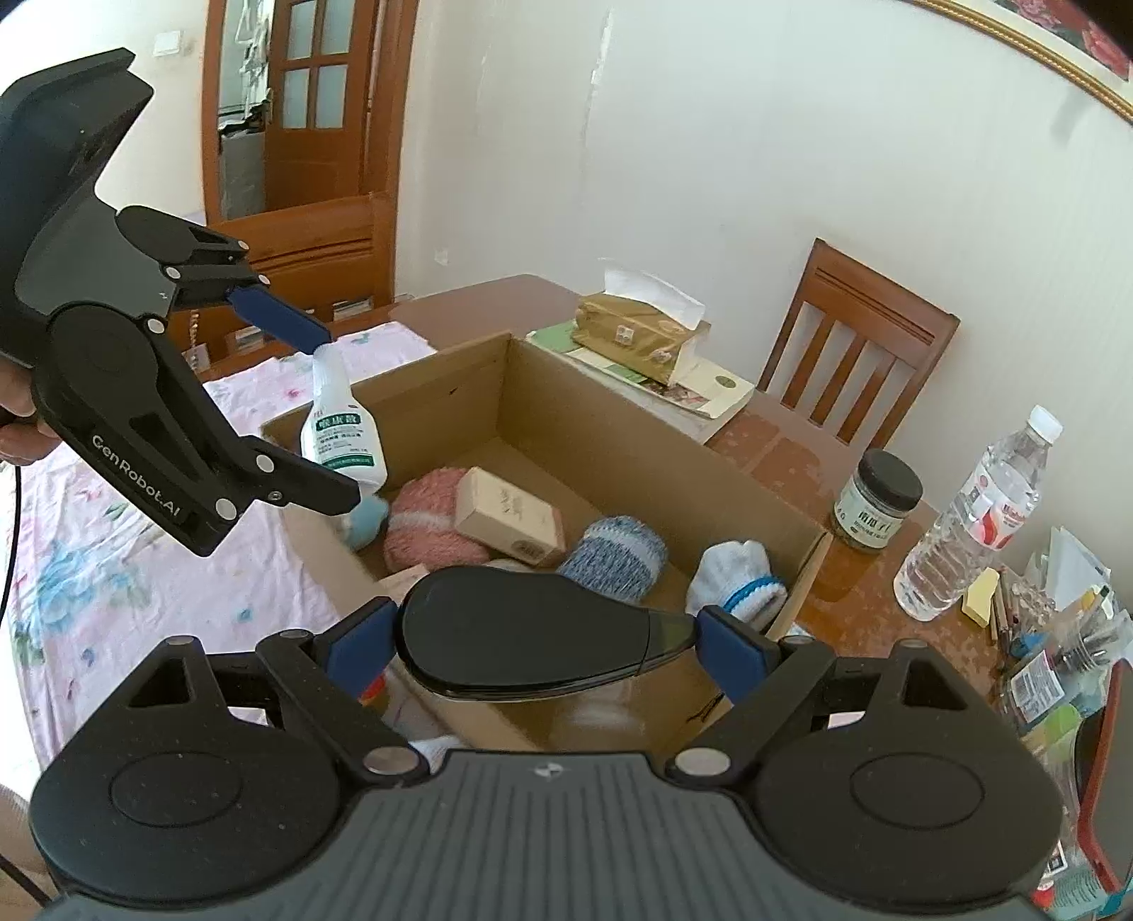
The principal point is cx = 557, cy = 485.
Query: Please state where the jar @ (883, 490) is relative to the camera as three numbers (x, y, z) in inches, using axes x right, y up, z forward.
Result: 11.7, -0.1, 15.8
